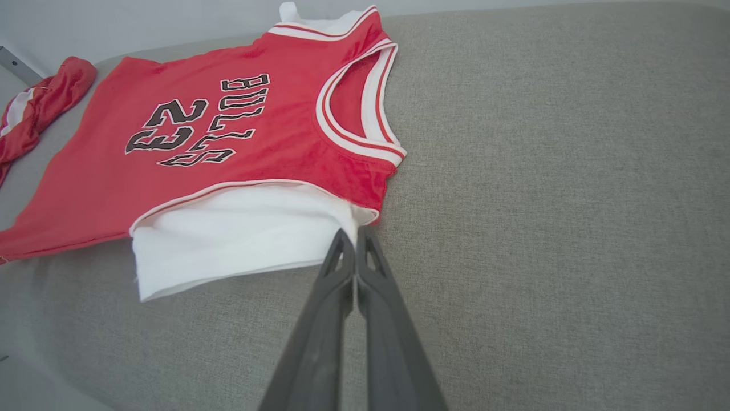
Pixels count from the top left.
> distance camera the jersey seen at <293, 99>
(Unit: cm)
The depth is 28.4 centimetres.
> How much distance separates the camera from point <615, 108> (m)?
I'd estimate 0.219 metres.
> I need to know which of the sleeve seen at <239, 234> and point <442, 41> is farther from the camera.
Point <442, 41> is more distant.
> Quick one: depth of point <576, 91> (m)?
Its depth is about 0.234 metres.
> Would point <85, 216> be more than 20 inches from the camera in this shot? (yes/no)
no
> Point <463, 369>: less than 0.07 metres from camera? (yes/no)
no
